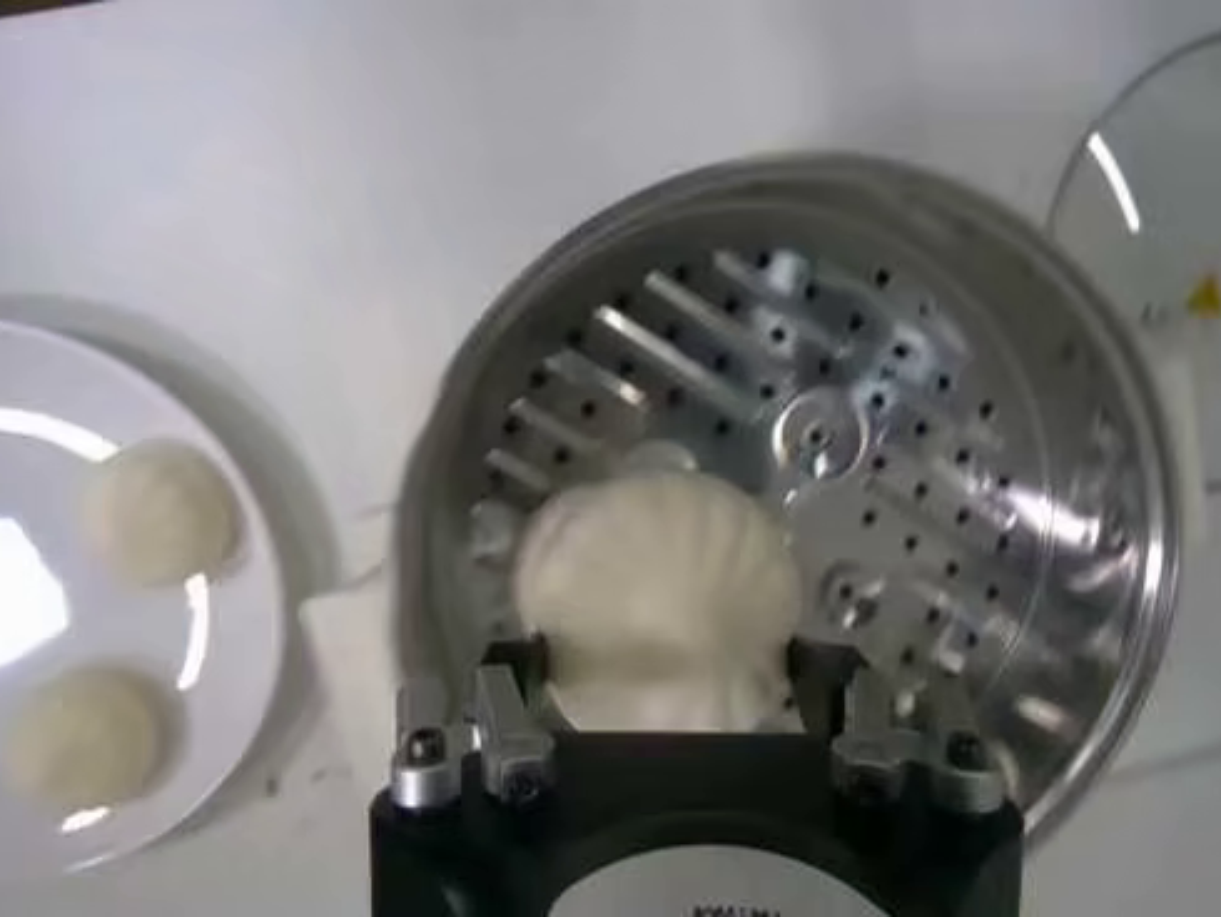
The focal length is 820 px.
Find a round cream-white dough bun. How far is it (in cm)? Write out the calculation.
Location: (158, 497)
Endpoints: (136, 443), (181, 578)
Size in pixels = sqrt((181 - 136)^2 + (578 - 443)^2) = 142 px
Physical size ≈ 7.7 cm
Distance = focal length * physical size / size in pixels = 820 * 7.7 / 142 = 44.5 cm
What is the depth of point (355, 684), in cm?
29.8
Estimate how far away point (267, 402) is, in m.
0.468
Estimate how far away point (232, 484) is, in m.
0.448
